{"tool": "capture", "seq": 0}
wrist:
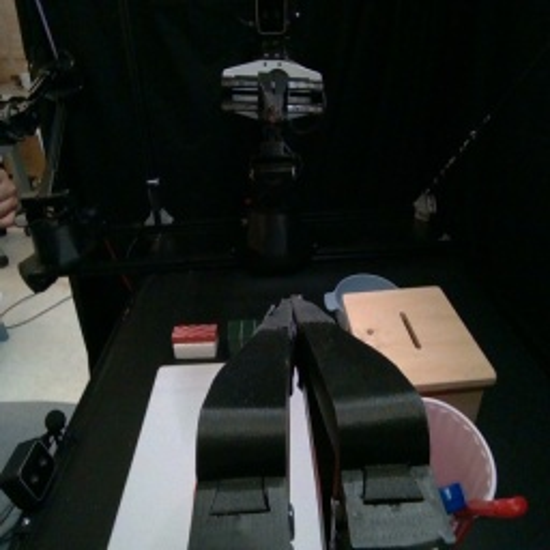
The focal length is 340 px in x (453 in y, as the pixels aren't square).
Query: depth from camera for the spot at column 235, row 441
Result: About 72 mm
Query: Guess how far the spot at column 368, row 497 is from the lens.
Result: About 69 mm
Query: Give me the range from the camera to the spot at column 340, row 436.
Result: About 72 mm
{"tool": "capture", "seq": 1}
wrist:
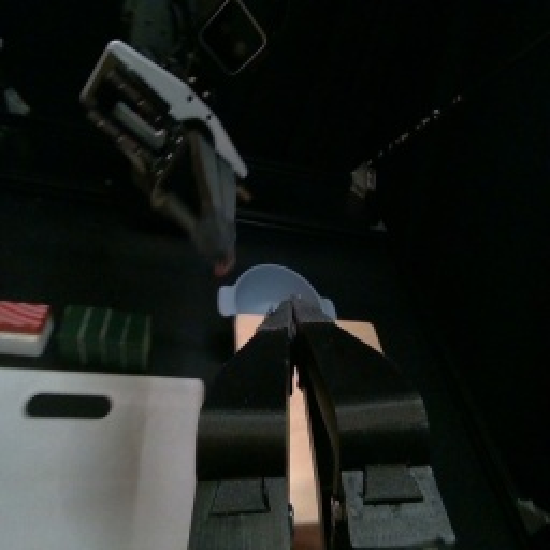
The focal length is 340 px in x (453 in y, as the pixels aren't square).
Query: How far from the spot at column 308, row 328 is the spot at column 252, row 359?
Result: About 25 mm
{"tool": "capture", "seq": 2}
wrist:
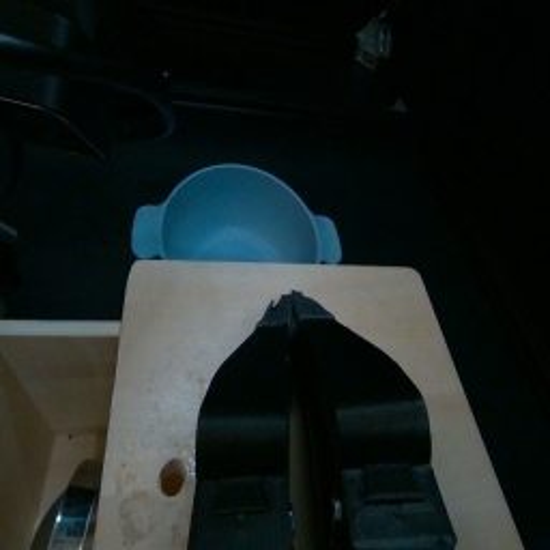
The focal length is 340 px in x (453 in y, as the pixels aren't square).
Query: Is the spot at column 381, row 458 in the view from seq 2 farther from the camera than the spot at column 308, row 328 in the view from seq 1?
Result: No
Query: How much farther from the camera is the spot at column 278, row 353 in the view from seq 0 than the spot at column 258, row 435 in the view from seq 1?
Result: 24 mm
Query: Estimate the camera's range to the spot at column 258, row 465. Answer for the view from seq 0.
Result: About 72 mm
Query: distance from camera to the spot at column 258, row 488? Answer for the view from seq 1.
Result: About 71 mm
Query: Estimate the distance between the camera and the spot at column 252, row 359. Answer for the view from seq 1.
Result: About 93 mm
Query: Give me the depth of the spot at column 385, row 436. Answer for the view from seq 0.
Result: About 71 mm
